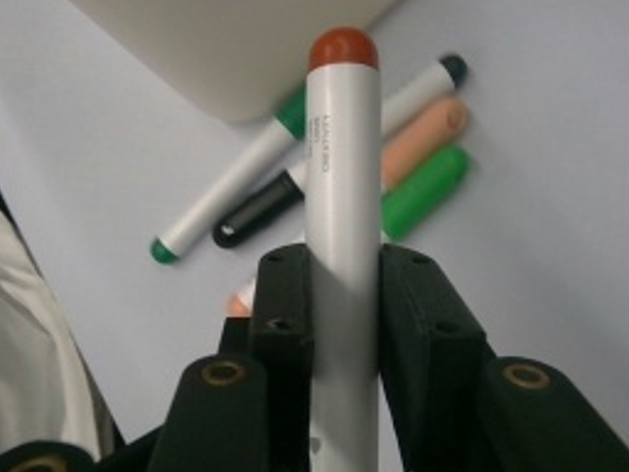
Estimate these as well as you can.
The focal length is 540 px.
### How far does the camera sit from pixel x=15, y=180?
12.3 in, roughly.

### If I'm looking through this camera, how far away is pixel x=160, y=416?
Close to 9.8 in.

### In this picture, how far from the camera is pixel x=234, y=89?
I'd say 9.1 in.

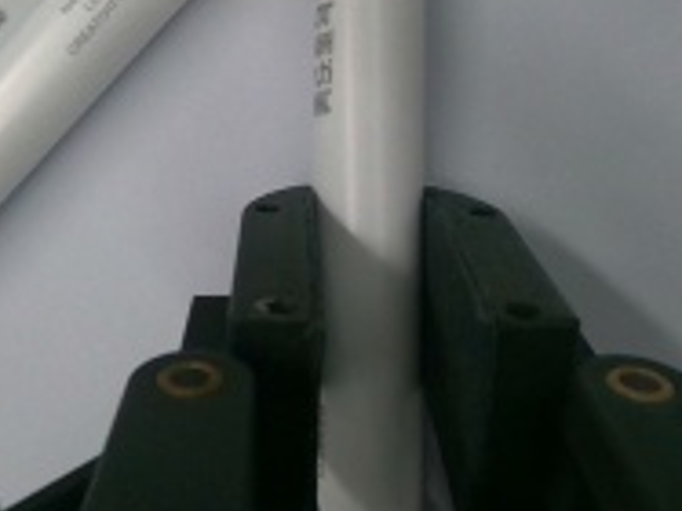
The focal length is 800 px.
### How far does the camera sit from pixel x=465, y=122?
4.5 in, roughly.

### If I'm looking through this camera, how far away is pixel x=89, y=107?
Close to 4.6 in.

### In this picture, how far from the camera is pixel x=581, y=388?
I'd say 2.7 in.

